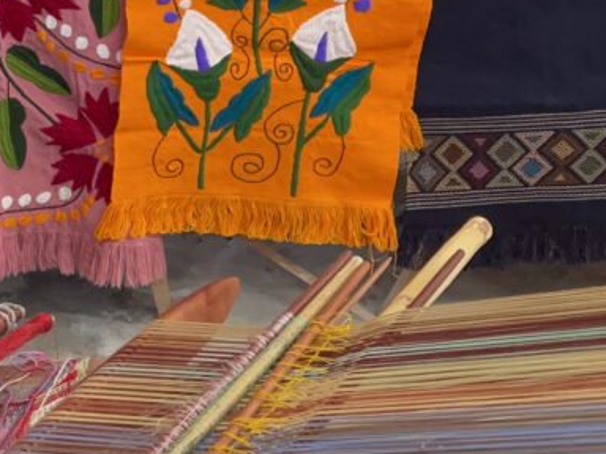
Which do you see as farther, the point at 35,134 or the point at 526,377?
the point at 35,134

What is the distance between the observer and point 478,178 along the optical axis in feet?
8.69

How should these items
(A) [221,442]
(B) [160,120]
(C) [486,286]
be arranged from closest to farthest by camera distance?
(A) [221,442] < (B) [160,120] < (C) [486,286]

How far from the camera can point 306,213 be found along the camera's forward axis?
262 cm

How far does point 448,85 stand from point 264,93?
0.31 metres

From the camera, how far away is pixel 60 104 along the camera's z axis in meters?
2.58

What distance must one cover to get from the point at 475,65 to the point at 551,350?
1.35 metres

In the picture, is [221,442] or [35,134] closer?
[221,442]

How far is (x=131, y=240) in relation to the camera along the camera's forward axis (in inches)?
104

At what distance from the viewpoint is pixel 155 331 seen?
1418 mm

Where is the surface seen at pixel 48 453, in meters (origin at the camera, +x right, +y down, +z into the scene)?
(-0.21, 0.19, 1.22)

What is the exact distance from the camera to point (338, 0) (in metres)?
2.51

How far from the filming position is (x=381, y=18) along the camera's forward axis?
2.52m

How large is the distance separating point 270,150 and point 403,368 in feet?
4.29

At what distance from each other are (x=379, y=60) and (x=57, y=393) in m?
1.24

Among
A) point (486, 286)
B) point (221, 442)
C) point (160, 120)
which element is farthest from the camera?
point (486, 286)

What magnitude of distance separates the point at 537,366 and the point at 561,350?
0.11 feet

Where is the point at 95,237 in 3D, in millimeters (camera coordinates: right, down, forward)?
(-364, 18, 2635)

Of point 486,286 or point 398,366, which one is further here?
point 486,286

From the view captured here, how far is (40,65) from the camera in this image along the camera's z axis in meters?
2.56

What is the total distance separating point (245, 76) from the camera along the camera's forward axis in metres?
2.55

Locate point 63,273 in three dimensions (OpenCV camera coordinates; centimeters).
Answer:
(-45, 9, 279)

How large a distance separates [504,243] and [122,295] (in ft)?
2.54
